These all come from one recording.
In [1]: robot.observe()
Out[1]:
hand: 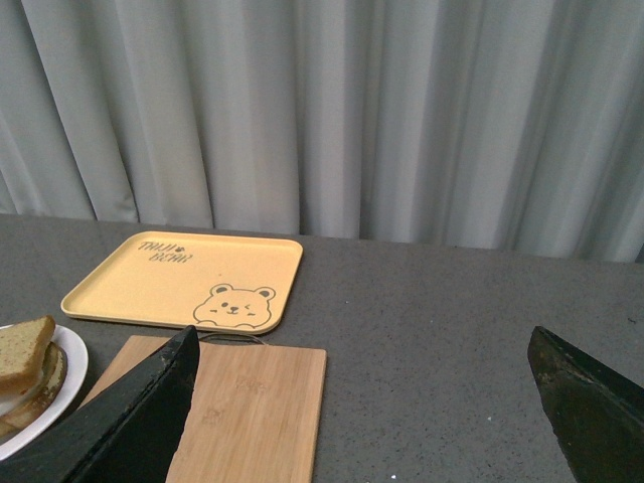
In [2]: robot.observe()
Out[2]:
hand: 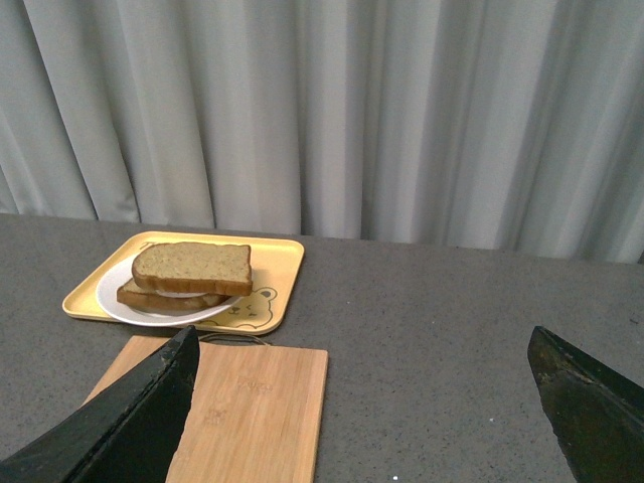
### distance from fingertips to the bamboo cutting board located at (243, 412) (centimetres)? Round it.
about 33 centimeters

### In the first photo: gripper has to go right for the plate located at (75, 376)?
no

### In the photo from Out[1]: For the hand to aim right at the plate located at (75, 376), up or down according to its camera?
down

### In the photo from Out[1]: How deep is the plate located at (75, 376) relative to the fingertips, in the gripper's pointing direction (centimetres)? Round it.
about 22 centimeters

